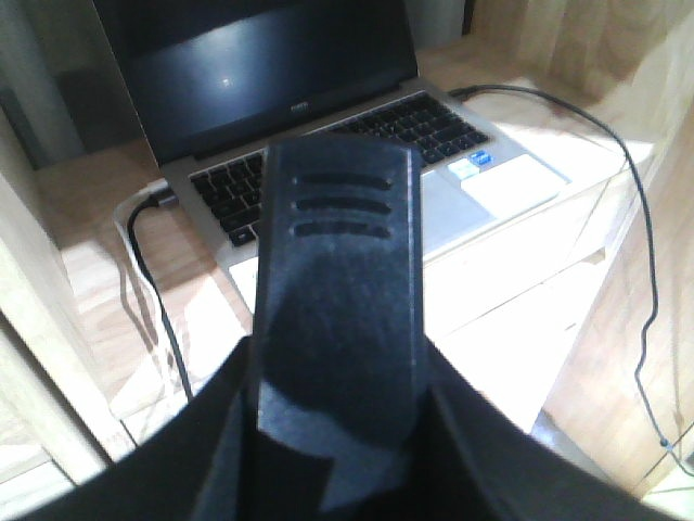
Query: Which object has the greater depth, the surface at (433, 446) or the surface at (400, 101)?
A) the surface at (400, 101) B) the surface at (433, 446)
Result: A) the surface at (400, 101)
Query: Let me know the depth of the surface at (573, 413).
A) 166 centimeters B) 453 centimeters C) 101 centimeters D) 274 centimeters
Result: C) 101 centimeters
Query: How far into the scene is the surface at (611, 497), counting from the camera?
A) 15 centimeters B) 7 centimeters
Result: B) 7 centimeters
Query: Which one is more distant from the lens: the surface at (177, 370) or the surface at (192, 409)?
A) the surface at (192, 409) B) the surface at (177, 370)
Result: B) the surface at (177, 370)
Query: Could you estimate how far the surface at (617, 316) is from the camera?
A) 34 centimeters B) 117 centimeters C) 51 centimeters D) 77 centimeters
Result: D) 77 centimeters
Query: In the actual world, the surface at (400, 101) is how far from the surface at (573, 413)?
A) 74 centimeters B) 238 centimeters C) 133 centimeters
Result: A) 74 centimeters
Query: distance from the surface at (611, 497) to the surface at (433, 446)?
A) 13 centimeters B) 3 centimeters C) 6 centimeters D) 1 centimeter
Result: B) 3 centimeters
